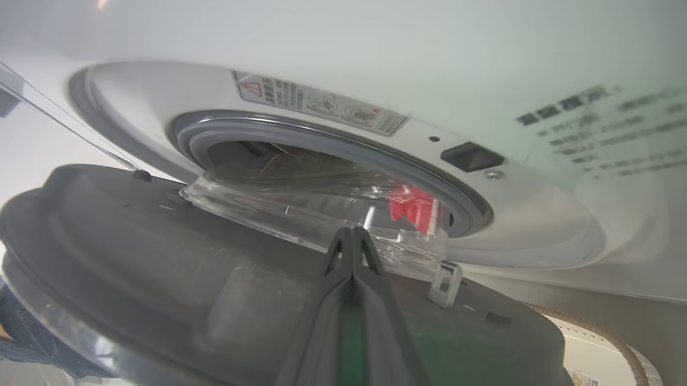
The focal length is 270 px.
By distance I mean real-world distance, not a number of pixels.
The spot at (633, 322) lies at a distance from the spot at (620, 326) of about 0.6 inches.
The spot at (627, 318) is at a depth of 11.8 inches.
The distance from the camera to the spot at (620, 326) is 12.0 inches.
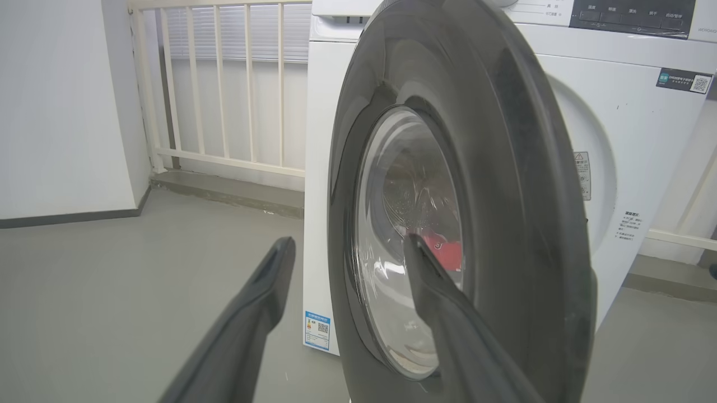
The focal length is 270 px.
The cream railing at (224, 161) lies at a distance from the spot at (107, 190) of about 22.5 inches.
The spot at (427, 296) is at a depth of 3.1 inches.
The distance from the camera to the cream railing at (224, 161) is 63.2 inches.
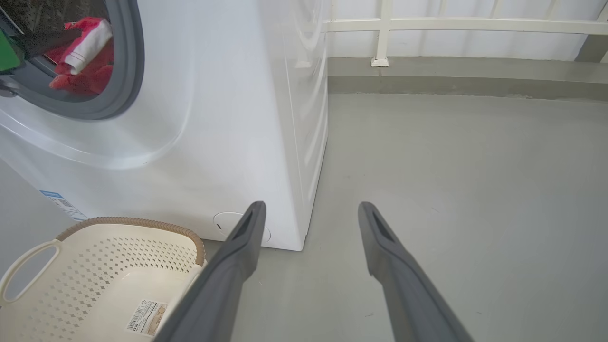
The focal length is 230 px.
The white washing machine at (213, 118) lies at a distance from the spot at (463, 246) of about 20.2 inches.
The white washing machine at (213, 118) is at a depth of 10.5 inches.
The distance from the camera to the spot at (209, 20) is 7.7 inches.
